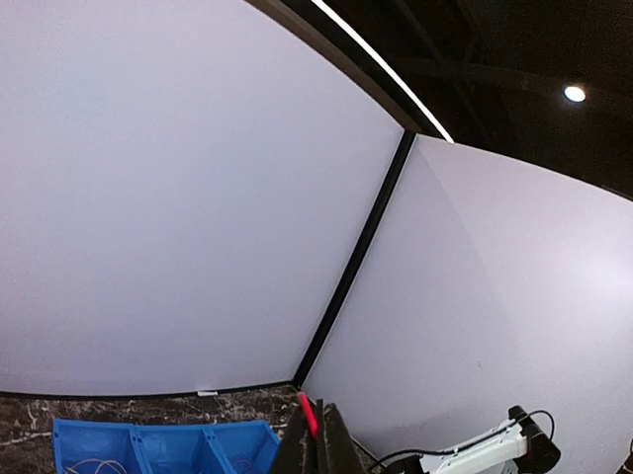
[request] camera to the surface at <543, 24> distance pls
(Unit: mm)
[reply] 1710 mm
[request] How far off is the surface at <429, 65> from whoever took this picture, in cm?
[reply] 252.2 cm
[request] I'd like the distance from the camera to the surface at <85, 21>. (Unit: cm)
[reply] 39.9 cm
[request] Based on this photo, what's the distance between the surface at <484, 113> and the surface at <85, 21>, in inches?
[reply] 141.9 in
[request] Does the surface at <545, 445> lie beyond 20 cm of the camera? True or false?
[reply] true
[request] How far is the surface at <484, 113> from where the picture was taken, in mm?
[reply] 3073 mm
